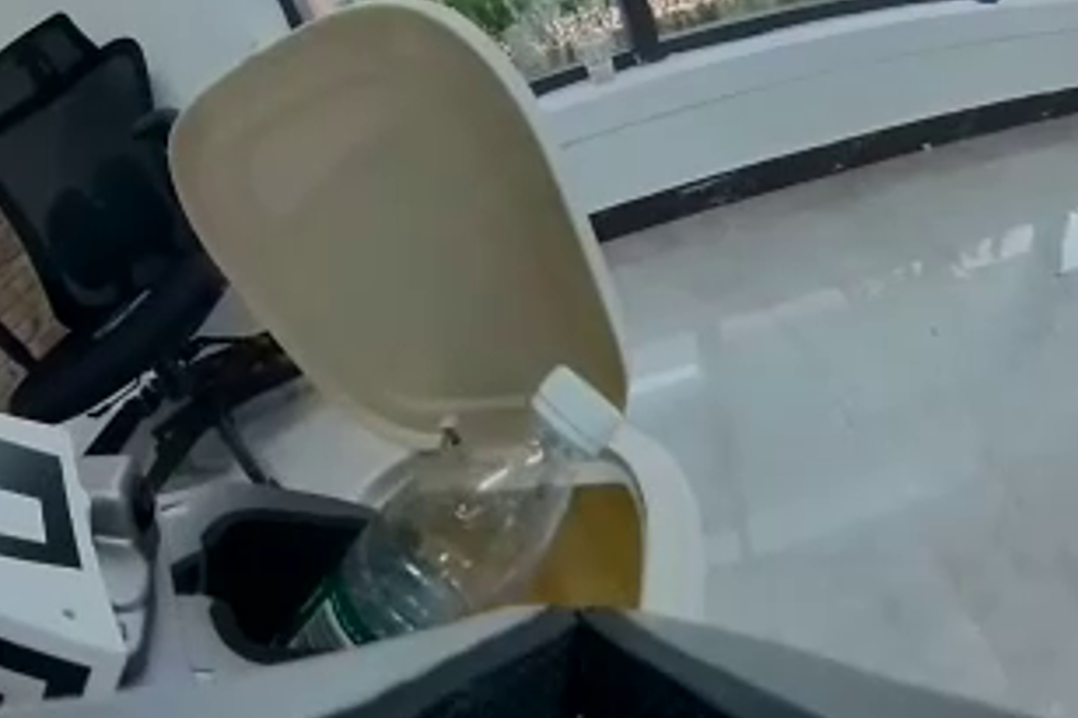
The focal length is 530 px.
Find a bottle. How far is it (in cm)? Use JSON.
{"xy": [467, 520], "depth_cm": 17.3}
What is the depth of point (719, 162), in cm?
130.0
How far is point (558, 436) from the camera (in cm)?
17.8
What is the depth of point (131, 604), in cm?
11.5
